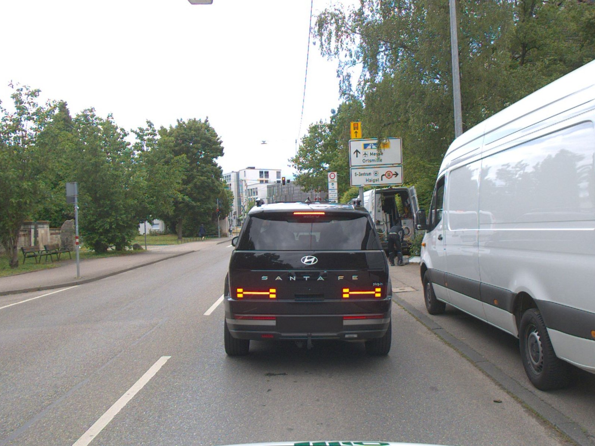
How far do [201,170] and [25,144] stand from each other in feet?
119

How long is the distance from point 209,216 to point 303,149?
15.4 metres

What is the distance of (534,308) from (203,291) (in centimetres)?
884

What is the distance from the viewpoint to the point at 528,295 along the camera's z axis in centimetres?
570

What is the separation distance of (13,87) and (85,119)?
9317mm

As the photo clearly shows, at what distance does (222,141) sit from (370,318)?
5562 cm

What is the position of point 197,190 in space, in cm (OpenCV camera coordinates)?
(-980, -308, 5907)

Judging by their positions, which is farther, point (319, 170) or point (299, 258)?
point (319, 170)

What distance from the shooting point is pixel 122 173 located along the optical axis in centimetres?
3153

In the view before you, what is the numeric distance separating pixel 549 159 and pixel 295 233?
154 inches

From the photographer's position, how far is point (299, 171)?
67.5 meters

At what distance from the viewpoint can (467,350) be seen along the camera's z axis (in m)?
7.02

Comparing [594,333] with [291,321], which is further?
[291,321]

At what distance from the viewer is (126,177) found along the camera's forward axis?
1385 inches

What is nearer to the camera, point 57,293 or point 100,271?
point 57,293

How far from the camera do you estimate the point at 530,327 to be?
5585 mm

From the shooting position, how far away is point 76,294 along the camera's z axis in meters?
15.0

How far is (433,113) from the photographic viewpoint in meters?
20.0

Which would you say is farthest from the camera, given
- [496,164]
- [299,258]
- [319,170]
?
[319,170]

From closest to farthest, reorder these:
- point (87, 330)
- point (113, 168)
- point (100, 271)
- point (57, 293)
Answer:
point (87, 330)
point (57, 293)
point (100, 271)
point (113, 168)

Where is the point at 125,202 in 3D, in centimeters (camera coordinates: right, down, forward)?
(-930, -107, 3281)

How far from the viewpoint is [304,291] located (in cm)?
609

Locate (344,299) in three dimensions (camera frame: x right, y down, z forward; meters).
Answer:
(0.47, 0.74, 6.06)
